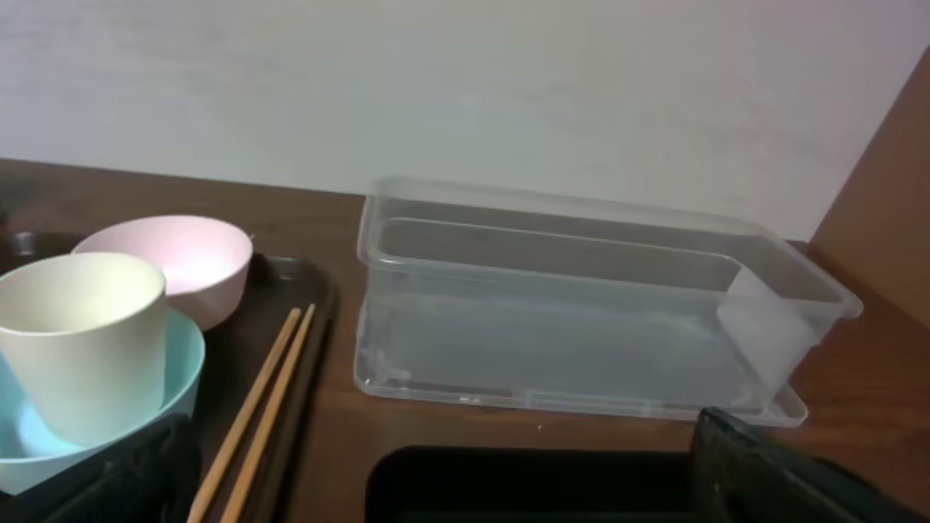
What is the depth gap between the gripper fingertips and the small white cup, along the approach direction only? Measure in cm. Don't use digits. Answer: sixteen centimetres
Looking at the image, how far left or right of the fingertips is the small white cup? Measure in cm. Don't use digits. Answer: left: nineteen centimetres
